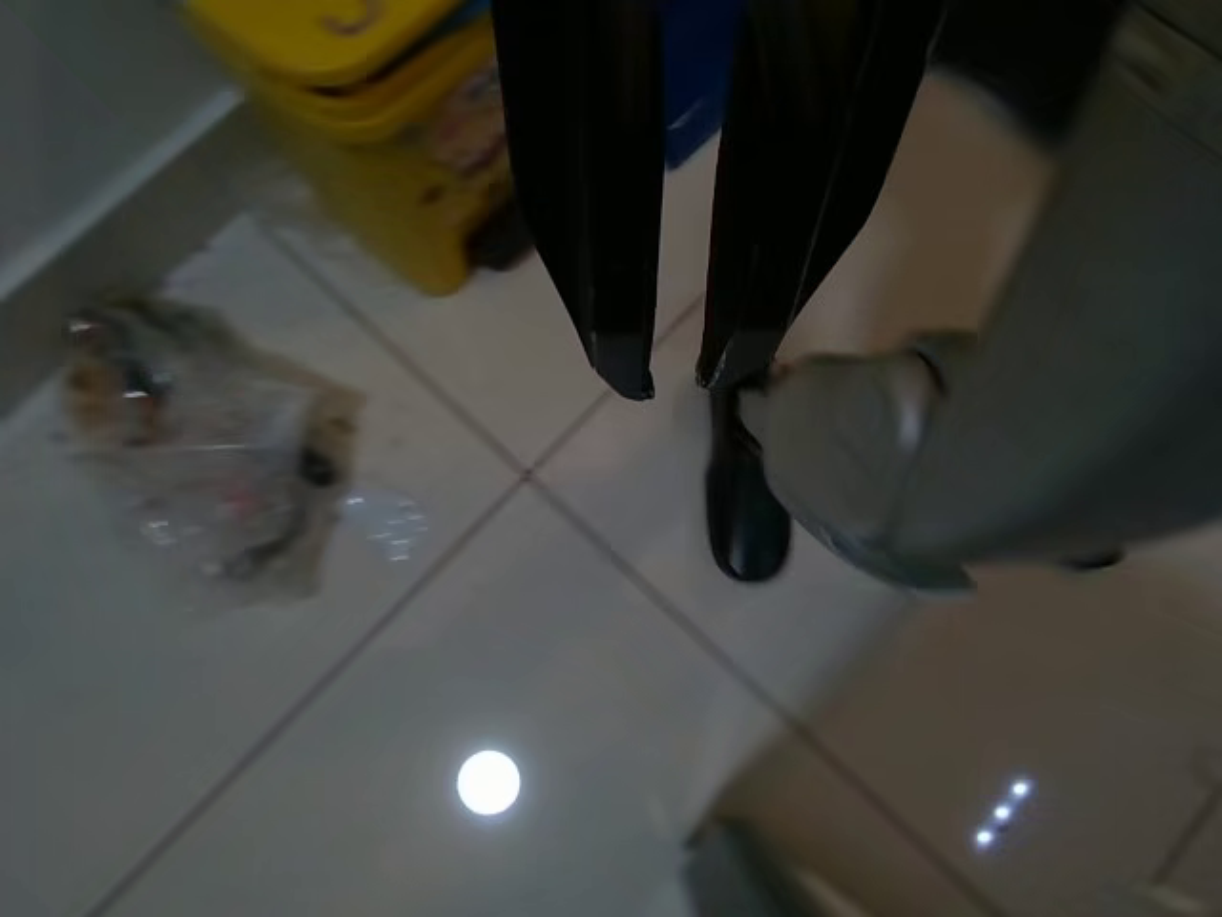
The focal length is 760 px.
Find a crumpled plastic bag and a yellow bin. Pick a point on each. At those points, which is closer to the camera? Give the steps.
Crumpled plastic bag: pixel (212, 461), depth ≈ 52.1 cm
Yellow bin: pixel (384, 115), depth ≈ 39.3 cm
Depths: 39.3 < 52.1
Closer: yellow bin
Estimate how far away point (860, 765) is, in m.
0.65
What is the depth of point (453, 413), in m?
0.65
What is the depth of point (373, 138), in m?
0.40
